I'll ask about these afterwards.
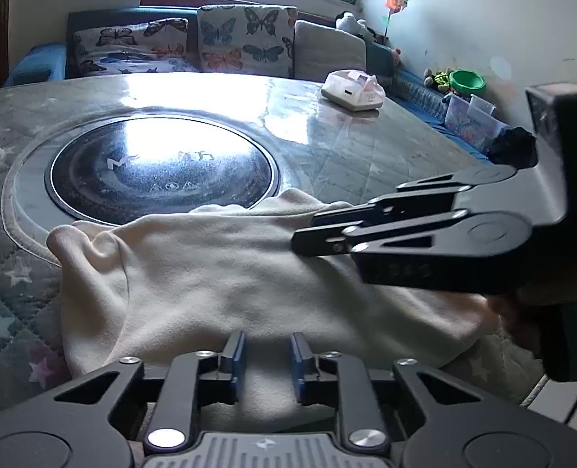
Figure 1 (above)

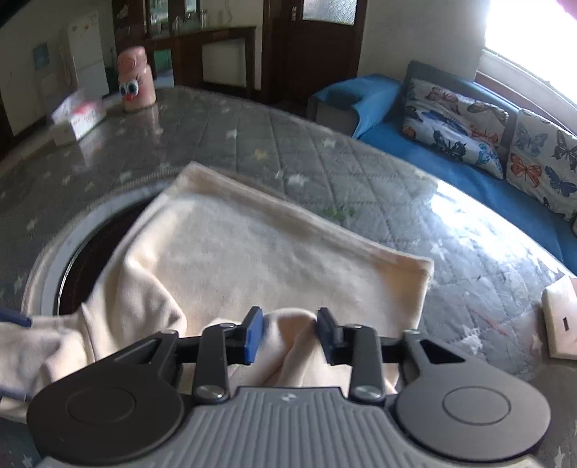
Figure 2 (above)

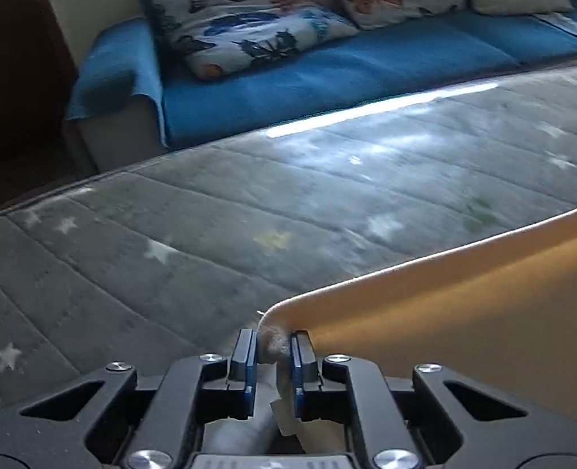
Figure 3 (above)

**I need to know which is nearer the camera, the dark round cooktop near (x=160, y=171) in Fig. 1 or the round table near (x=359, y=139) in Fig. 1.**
The dark round cooktop.

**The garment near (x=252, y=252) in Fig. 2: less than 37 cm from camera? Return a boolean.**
True

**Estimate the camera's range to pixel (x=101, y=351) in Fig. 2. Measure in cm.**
16.2 cm.

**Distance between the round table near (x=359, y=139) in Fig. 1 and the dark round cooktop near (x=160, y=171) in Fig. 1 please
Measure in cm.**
30.8 cm.

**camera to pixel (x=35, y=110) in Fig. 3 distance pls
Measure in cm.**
168.7 cm.

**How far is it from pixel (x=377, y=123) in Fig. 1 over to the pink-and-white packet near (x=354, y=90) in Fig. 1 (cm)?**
7.7 cm.

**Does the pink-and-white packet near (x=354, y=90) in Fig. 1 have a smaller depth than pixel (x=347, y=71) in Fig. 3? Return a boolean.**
True

